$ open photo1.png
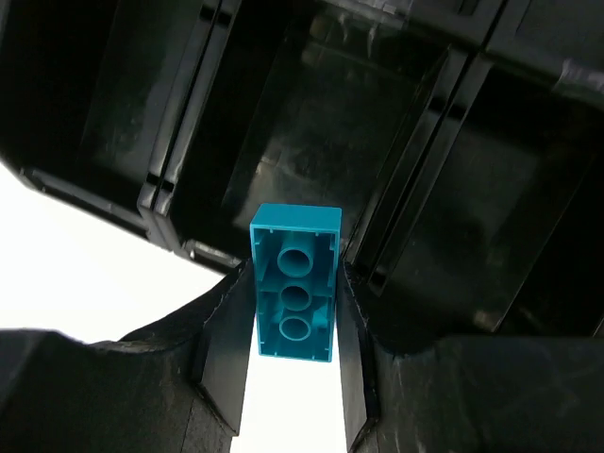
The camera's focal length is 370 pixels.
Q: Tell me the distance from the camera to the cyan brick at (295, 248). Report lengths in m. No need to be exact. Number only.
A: 0.13
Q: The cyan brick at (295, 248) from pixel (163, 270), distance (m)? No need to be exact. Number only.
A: 0.20
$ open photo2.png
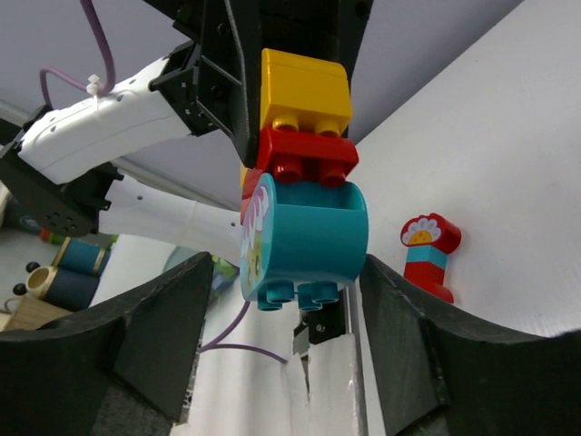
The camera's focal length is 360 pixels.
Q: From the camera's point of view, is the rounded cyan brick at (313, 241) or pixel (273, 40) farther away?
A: pixel (273, 40)
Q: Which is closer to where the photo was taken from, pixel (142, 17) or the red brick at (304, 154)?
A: red brick at (304, 154)
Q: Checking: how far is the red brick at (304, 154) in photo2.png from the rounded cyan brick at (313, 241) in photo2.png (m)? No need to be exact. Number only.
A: 0.03
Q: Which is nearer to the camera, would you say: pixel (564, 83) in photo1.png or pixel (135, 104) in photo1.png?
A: pixel (564, 83) in photo1.png
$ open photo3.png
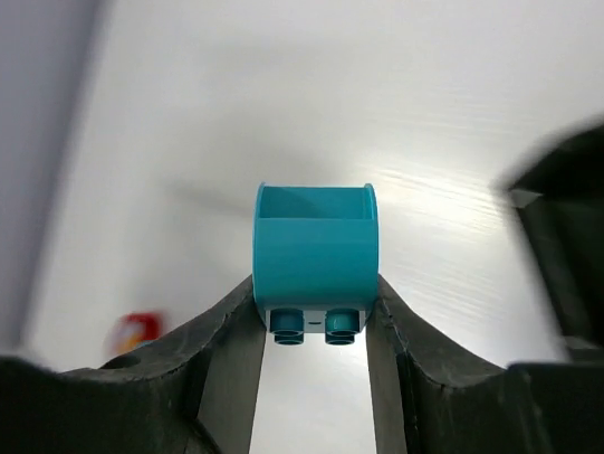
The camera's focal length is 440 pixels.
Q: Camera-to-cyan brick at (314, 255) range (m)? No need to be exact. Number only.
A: 0.11
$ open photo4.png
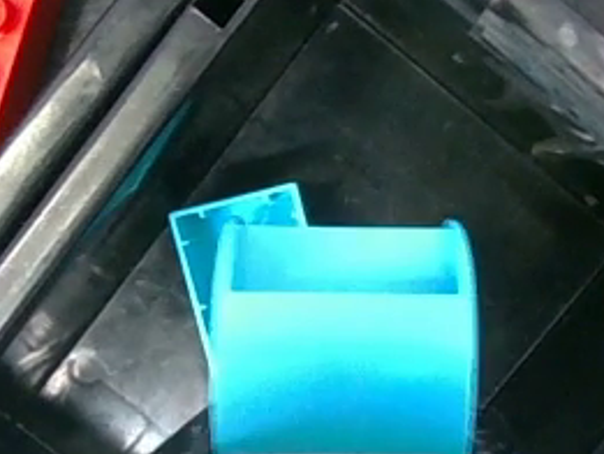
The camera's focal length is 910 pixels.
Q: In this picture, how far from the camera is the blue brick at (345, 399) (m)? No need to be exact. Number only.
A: 0.12
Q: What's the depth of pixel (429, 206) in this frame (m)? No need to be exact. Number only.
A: 0.24
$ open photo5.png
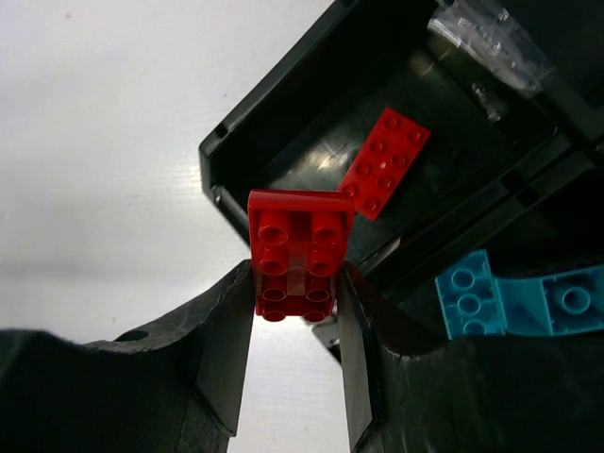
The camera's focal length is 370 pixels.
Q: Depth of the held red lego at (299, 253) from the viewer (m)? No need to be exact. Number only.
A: 0.13
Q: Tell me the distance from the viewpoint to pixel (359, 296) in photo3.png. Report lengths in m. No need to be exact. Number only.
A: 0.12
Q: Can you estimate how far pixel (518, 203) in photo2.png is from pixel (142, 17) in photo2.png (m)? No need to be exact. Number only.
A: 0.58
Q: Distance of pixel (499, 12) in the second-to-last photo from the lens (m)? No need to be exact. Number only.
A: 0.16
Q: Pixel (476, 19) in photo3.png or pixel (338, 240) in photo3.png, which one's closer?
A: pixel (338, 240) in photo3.png
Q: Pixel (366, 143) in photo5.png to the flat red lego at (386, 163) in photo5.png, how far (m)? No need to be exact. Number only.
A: 0.02
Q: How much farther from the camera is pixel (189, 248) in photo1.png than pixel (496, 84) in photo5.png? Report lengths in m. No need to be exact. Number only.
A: 0.06
